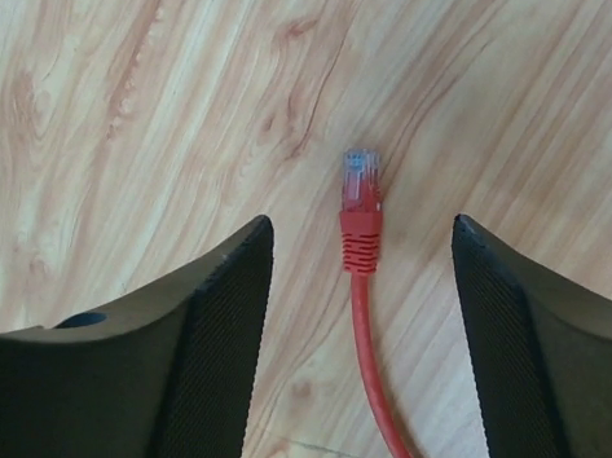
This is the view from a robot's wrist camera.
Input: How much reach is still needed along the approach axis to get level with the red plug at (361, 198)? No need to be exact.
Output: Approx. 2 cm.
